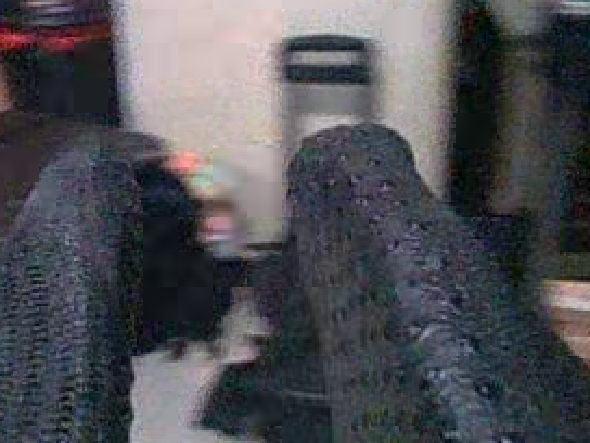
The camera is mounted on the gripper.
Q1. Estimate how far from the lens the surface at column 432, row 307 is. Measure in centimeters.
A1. 7.2 cm from the camera.

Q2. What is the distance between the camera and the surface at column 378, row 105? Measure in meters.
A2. The camera is 1.399 m from the surface at column 378, row 105.

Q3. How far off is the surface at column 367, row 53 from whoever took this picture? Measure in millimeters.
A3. Maybe 1321 mm.

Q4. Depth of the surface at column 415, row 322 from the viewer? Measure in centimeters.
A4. I'd say 7.1 cm.

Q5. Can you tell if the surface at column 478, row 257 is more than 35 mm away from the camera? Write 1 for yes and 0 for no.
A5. 1

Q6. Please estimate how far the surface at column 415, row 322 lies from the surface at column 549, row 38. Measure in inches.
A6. 25.4 in or so.

